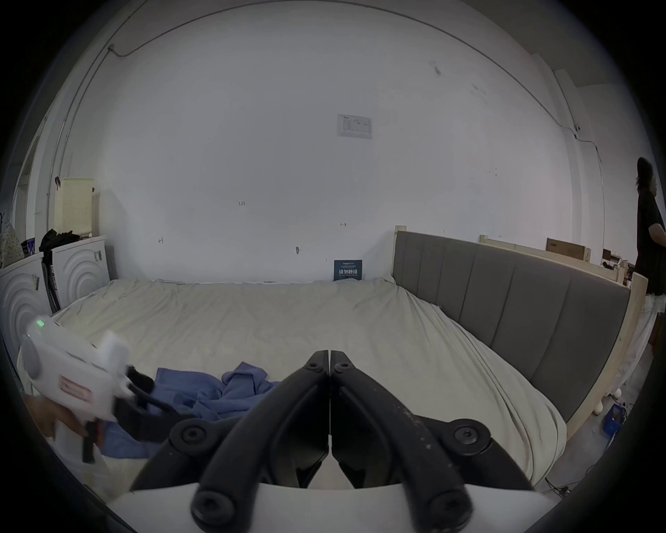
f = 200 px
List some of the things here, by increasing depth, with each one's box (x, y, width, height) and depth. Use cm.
- blue cloth: [101, 362, 178, 96], 29.9 cm
- blue object: [334, 260, 28, 21], 121.1 cm

